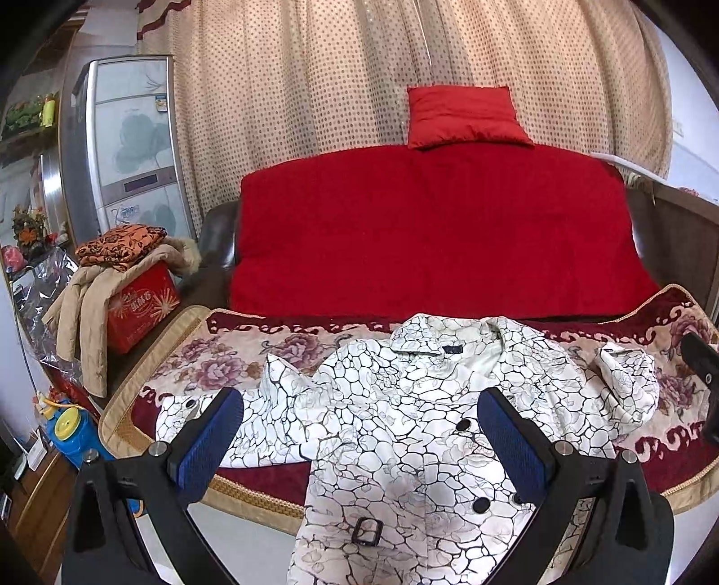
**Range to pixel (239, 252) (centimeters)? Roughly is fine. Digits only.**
89

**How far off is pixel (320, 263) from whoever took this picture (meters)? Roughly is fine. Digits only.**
0.77

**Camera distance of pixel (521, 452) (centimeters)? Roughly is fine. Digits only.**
7

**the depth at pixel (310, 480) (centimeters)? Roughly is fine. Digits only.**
30

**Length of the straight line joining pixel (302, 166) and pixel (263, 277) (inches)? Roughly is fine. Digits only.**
15

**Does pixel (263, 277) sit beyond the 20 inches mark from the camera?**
yes

